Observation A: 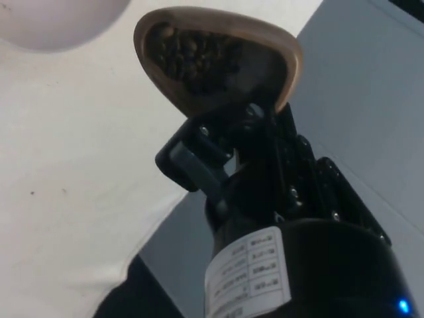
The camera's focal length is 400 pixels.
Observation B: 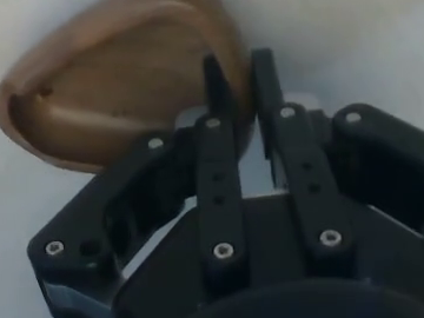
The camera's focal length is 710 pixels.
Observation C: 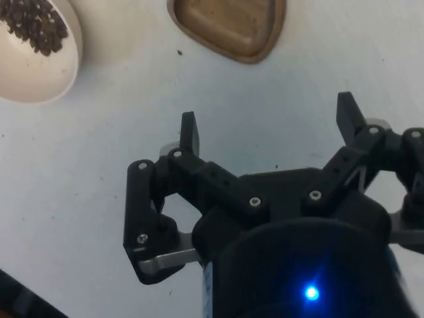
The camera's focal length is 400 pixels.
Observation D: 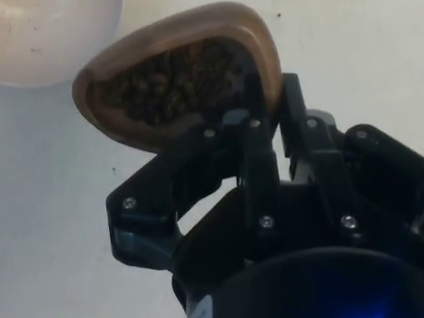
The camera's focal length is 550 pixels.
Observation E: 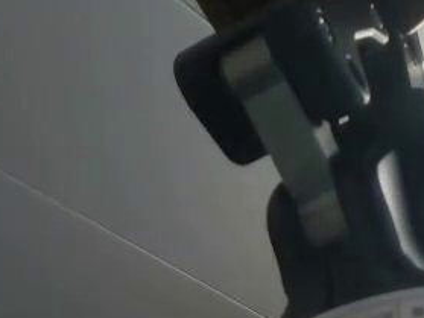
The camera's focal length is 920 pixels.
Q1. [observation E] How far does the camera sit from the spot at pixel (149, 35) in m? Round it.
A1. 1.51

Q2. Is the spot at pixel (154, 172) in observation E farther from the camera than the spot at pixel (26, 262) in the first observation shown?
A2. Yes.

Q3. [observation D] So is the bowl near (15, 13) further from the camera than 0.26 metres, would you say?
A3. Yes.

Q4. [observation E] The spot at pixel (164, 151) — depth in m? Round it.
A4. 1.64

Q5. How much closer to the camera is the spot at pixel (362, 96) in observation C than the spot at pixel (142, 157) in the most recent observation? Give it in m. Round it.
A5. 1.25

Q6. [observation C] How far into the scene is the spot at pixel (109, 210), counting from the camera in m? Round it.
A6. 0.54

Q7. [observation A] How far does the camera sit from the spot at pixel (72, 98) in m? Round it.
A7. 0.40

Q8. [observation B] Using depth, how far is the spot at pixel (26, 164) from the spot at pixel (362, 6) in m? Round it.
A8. 0.17

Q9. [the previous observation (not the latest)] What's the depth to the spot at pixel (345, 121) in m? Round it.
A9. 0.51

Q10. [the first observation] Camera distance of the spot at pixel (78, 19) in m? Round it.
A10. 0.29

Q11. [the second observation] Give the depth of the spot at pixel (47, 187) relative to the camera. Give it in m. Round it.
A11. 0.35

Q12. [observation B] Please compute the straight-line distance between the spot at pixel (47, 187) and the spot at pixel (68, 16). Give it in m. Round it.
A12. 0.10

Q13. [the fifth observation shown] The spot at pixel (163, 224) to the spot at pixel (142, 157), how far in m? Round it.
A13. 0.16

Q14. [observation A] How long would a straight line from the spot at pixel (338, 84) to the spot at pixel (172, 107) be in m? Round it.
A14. 0.78

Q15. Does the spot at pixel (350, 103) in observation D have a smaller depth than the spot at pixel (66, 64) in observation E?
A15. Yes.

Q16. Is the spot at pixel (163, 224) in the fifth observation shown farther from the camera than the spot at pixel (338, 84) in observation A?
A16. Yes.

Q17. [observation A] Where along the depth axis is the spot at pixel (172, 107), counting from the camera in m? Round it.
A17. 0.52

